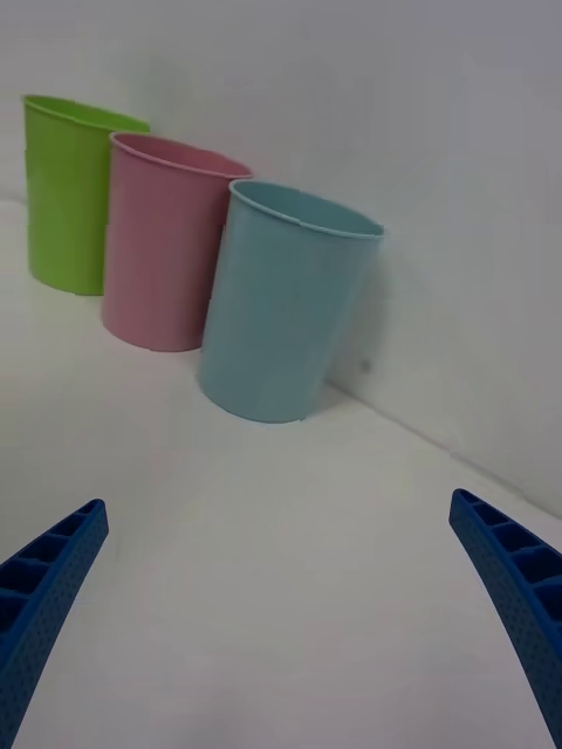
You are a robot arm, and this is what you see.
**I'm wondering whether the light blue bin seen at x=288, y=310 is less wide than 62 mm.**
no

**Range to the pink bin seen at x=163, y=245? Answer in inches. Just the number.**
19.6

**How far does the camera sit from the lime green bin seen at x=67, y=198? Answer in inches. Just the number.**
22.7

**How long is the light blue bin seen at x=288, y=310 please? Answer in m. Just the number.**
0.263

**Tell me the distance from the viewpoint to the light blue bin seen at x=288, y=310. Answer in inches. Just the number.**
17.2

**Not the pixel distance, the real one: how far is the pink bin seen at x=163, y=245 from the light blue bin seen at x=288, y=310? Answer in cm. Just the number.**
16.8

